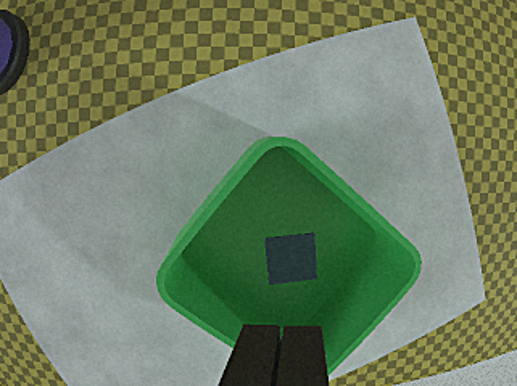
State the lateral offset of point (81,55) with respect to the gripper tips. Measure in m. 0.215 m left.
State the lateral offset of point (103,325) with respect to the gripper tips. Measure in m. 0.216 m left.
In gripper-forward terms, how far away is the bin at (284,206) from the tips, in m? 0.238 m.
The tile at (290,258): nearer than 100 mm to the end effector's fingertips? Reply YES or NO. NO.
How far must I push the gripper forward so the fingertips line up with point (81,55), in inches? 8.6 in.
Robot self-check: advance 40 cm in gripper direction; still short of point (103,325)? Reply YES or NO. NO.
